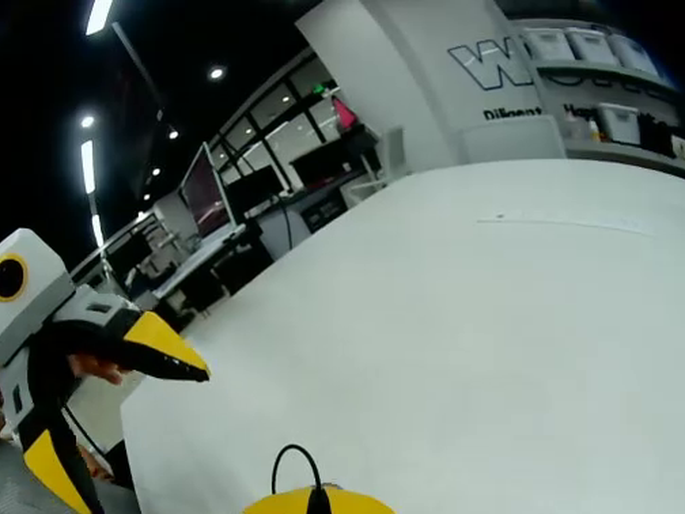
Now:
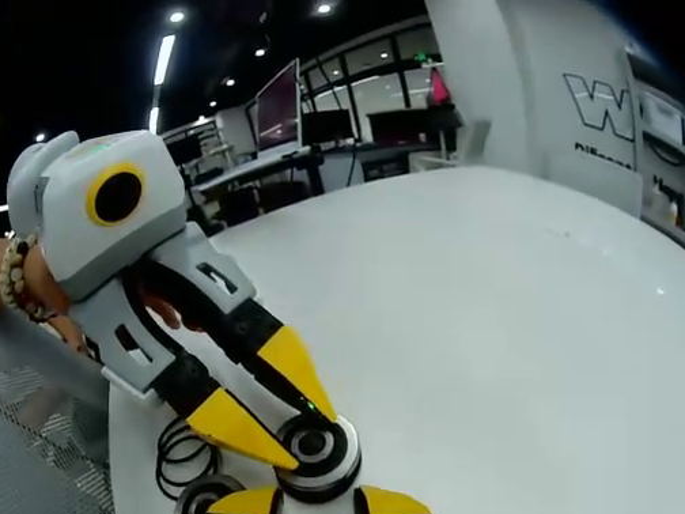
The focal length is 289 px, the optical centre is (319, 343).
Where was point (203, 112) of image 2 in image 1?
[140, 208]
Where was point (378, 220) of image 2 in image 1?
[329, 272]
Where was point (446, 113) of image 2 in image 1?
[359, 135]
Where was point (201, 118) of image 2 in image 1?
[141, 214]
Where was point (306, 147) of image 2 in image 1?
[240, 226]
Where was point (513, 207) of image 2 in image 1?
[447, 207]
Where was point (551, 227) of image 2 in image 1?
[487, 212]
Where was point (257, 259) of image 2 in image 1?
[233, 347]
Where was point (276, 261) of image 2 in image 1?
[250, 345]
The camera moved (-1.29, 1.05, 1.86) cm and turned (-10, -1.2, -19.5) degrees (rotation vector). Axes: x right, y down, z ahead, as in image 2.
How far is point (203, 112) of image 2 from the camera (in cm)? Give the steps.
In image 1: (140, 208)
Lens distortion: too large to triangulate
Estimated depth: about 273.2 cm
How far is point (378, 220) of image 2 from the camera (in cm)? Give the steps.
In image 1: (329, 272)
Lens distortion: too large to triangulate
Estimated depth: about 36.0 cm
